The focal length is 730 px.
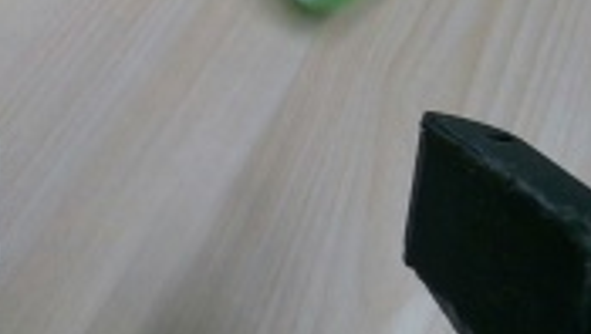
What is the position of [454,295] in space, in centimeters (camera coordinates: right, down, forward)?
(1.9, 1.6, 9.8)

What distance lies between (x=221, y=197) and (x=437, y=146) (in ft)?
0.22

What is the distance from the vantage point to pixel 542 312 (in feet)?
0.27

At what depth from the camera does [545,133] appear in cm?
19.1

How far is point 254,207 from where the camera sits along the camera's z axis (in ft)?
0.52

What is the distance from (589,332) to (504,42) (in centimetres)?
13.6

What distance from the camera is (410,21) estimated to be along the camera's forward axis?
19.7 centimetres

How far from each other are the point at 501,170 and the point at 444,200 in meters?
0.01

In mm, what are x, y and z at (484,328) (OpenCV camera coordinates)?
(21, 18, 92)

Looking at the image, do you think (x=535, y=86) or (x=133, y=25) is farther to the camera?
(x=535, y=86)

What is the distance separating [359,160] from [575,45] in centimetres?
7.4

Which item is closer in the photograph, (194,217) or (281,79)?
(194,217)

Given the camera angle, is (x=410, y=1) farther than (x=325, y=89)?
Yes

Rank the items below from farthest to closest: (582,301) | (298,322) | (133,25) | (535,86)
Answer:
(535,86) > (133,25) > (298,322) > (582,301)

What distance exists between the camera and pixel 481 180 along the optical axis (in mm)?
92

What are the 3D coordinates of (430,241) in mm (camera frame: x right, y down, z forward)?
(17, 10, 102)

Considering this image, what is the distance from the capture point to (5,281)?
5.35 inches

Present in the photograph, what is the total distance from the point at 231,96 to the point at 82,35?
0.04m

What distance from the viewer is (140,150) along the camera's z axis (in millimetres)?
158

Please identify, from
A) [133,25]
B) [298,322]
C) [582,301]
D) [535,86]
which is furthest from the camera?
[535,86]

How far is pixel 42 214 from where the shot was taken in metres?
0.14

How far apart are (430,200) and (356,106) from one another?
0.263ft

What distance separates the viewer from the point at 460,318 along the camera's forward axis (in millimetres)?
97
